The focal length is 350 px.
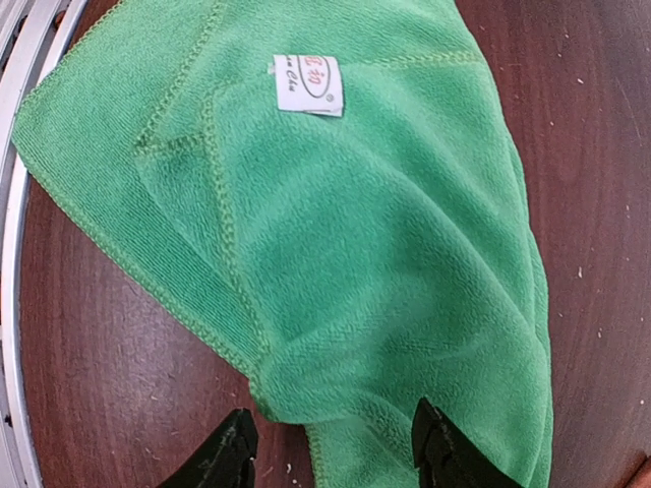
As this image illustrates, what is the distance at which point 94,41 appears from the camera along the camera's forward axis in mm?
118

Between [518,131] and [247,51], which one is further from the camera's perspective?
[518,131]

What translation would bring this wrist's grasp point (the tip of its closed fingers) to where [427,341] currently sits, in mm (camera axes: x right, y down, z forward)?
(35, -17, 32)

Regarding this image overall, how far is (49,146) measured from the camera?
0.377ft

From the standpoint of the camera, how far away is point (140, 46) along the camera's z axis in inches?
4.80

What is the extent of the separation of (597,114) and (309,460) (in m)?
0.259

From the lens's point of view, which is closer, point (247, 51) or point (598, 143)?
point (247, 51)

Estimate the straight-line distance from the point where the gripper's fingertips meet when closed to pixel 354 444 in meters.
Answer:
0.050

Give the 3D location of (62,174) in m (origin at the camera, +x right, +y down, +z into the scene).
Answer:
(-0.116, -0.029, 0.116)

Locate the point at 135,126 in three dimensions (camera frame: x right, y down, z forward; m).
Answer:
(-0.080, -0.047, 0.121)

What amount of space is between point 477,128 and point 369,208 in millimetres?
58

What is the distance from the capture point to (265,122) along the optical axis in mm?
113

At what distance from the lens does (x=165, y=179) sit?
0.112m

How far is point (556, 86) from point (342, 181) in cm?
15.6

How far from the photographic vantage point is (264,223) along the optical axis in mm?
114

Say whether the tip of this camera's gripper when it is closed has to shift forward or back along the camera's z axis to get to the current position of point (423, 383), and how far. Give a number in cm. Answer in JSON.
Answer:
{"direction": "forward", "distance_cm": 3.3}

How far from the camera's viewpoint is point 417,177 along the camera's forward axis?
12.3cm

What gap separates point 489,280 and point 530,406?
2.66 inches

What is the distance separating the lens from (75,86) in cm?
11.7

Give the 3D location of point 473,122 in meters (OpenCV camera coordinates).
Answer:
(0.057, -0.048, 0.125)

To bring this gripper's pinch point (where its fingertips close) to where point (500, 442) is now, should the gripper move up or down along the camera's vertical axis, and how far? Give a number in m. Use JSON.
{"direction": "down", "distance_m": 0.040}

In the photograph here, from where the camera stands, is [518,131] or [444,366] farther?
[518,131]

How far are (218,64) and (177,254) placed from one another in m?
0.079

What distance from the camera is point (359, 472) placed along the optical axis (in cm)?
13.2

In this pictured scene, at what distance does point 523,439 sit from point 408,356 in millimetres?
81
